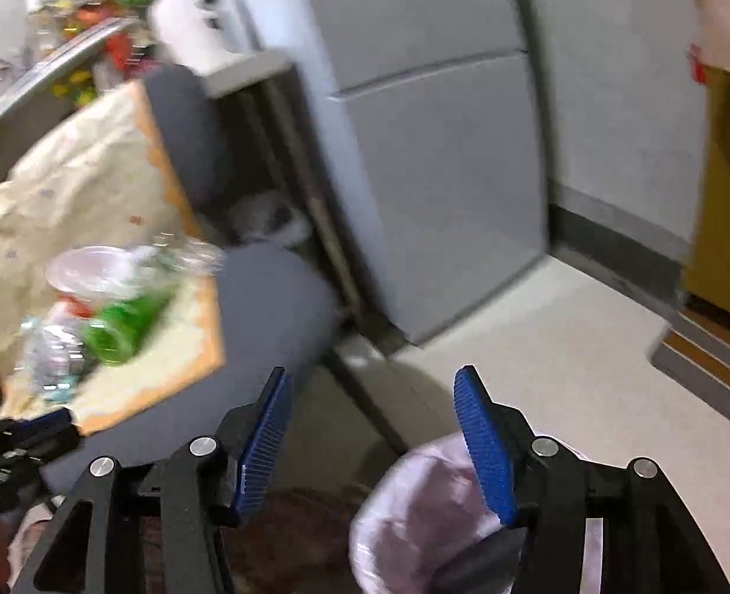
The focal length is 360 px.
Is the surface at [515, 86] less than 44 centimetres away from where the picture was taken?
No.

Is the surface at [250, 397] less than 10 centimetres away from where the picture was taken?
No.

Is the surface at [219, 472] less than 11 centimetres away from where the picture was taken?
Yes.

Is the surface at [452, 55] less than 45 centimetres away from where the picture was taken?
No.

